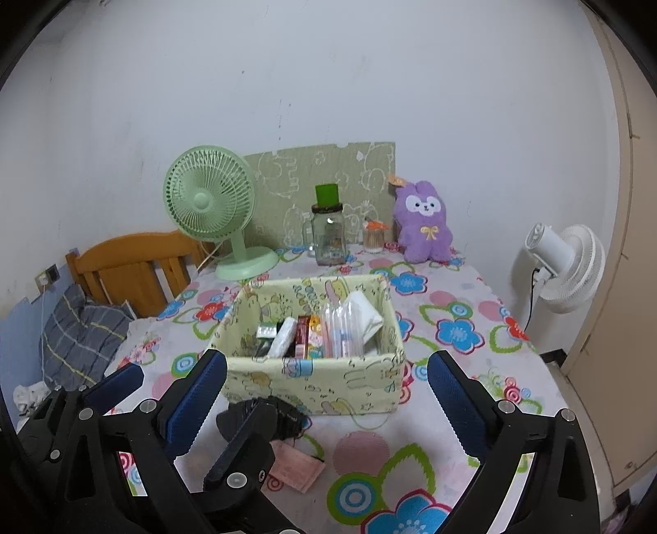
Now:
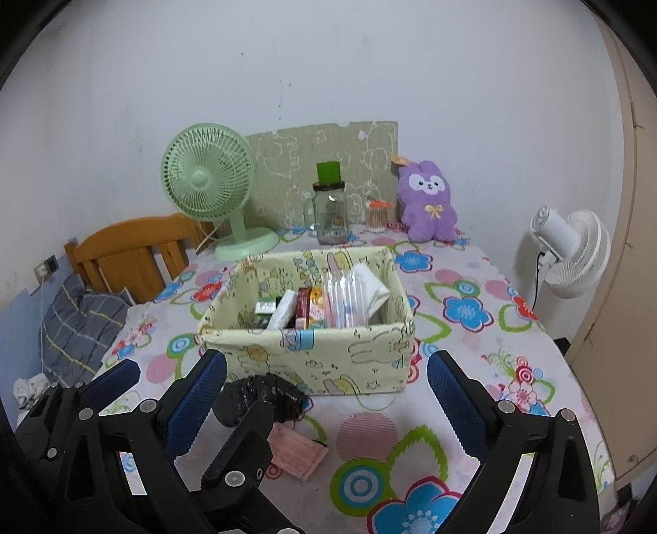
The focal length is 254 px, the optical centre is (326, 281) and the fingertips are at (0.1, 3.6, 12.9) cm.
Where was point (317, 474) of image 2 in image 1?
[315, 487]
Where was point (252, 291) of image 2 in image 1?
[253, 315]
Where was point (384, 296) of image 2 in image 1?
[379, 324]
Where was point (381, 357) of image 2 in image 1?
[374, 383]
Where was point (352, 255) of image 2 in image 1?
[348, 283]
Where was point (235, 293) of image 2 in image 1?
[238, 319]
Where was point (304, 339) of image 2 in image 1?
[304, 368]
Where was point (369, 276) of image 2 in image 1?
[364, 304]
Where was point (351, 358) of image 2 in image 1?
[346, 384]
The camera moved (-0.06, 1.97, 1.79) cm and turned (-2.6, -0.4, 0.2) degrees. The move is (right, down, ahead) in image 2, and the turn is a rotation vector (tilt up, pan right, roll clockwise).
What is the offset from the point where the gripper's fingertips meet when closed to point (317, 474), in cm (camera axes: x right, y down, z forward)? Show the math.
Match in image 1: (315, 487)
Lens distortion: too large to triangulate
Estimated depth ≈ 17.4 cm
Right of the camera ≈ -0.8 cm
Down from the camera ≈ 16.9 cm
From the fingertips = (right, down, depth) - fingertips = (-0.8, 16.9, 17.4) - (0.1, 3.6, 12.9) = (-0.9, 13.3, 4.5) cm
Would the fingertips close on that exact spot? no
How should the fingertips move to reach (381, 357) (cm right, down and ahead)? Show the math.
Match in image 1: (374, 383)
Lens distortion: too large to triangulate
Estimated depth ≈ 20.7 cm
Right of the camera ≈ 4.7 cm
Down from the camera ≈ 6.6 cm
From the fingertips = (right, down, depth) - fingertips = (4.7, 6.6, 20.7) - (0.1, 3.6, 12.9) = (4.6, 3.0, 7.8) cm
Would the fingertips close on that exact spot? no
